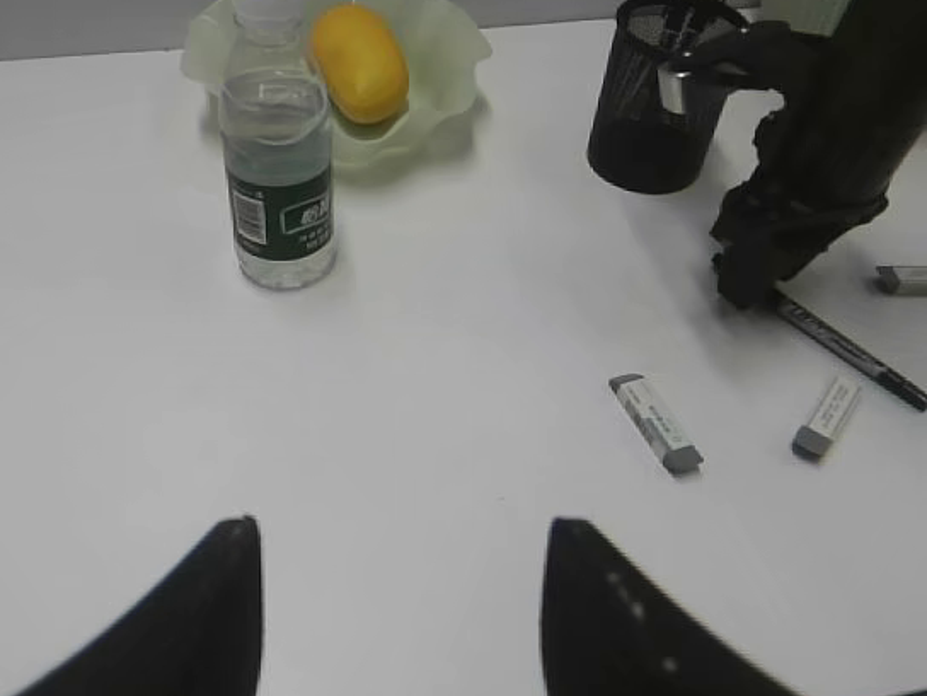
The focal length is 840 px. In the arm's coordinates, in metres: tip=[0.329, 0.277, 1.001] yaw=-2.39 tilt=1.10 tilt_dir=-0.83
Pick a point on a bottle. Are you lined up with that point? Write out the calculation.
Bottle: at (273, 106)
Where the gripper would land, going straight down: below the picture
Gap right in the picture ≈ -0.054 m
Gap up in the picture ≈ 0.304 m
Picture right, in the arm's axes = (cos(yaw), sin(yaw)) = (cos(-2.39), sin(-2.39)) = (-0.731, -0.683)
Picture up, in the arm's axes = (-sin(yaw), cos(yaw)) = (0.683, -0.731)
Move = gap right × picture right + gap up × picture up = -0.054 × (-0.731, -0.683) + 0.304 × (0.683, -0.731) = (0.247, -0.185) m
Goal = tip + move = (0.329, 0.277) + (0.247, -0.185) = (0.576, 0.092) m
Length of the move = √(0.247² + (-0.185)²) = 0.309 m
Lined up (within 0.02 m)? 0.309 ≥ 0.02, so no
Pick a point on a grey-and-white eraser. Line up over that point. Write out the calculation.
Grey-and-white eraser: at (638, 396)
Where the gripper would land, going straight down: below the picture
Gap right in the picture ≈ 0.136 m
Gap up in the picture ≈ 0.218 m
Picture right, in the arm's axes = (cos(yaw), sin(yaw)) = (cos(-2.39), sin(-2.39)) = (-0.731, -0.683)
Picture up, in the arm's axes = (-sin(yaw), cos(yaw)) = (0.683, -0.731)
Move = gap right × picture right + gap up × picture up = 0.136 × (-0.731, -0.683) + 0.218 × (0.683, -0.731) = (0.049, -0.252) m
Goal = tip + move = (0.329, 0.277) + (0.049, -0.252) = (0.378, 0.025) m
Length of the move = √(0.049² + (-0.252)²) = 0.257 m
Already lined up (within 0.02 m)? 0.257 ≥ 0.02, so no
